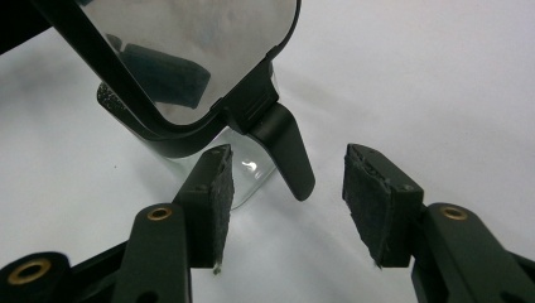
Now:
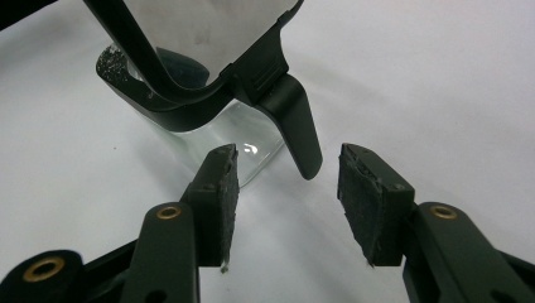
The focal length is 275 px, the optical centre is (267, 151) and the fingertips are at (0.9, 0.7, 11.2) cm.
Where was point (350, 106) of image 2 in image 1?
[343, 126]
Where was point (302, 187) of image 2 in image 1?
[297, 206]
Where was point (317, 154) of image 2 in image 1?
[309, 176]
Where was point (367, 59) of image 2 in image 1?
[361, 79]
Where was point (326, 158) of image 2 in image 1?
[319, 178]
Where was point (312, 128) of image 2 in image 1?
[303, 153]
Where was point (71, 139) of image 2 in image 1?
[72, 158]
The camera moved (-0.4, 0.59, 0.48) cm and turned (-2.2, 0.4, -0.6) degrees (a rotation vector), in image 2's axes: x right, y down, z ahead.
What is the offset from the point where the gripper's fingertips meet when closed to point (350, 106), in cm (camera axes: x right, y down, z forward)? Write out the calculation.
Same point in image 1: (343, 126)
Lens distortion: small
Corrected for the turn = (343, 126) rotated by (2.2, -0.4, 0.6) degrees = (342, 116)
Parallax in y = 116 - 106 = 10 px
Pixels from centre = 116 - 151 = -35 px
Depth = (focal length · move down - pixels from centre · move ahead) / parallax = (275 · 0.59 - (-35) · 0.48) / 10 = (162.25 - (-16.8)) / 10 = 179.05 / 10 = 17.9 cm
Right of the camera = (x - centre x) · depth / focal length = (350 - 267) · 17.9 / 275 = 5.4 cm
Down from the camera = (y - centre y) · depth / focal length = (106 - 151) · 17.9 / 275 = -2.9 cm
From the fingertips = (right, down, depth) - fingertips = (5.4, -2.9, 17.9) - (0.9, 0.7, 11.2) = (4.5, -3.6, 6.7) cm
Between the fingers? no
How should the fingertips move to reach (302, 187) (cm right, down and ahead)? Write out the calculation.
Same point in image 1: (297, 206)
Lens distortion: small
Corrected for the turn = (297, 206) rotated by (2.2, -0.4, 0.6) degrees = (294, 195)
Parallax in x = 294 - 302 = -8 px, too small to triangulate
Depth by eye ≈ 16.1 cm
Right of the camera = (x - centre x) · depth / focal length = (302 - 267) · 16.1 / 275 = 2.0 cm
Down from the camera = (y - centre y) · depth / focal length = (187 - 151) · 16.1 / 275 = 2.1 cm
From the fingertips = (right, down, depth) - fingertips = (2.0, 2.1, 16.1) - (0.9, 0.7, 11.2) = (1.1, 1.4, 4.9) cm
Between the fingers? no
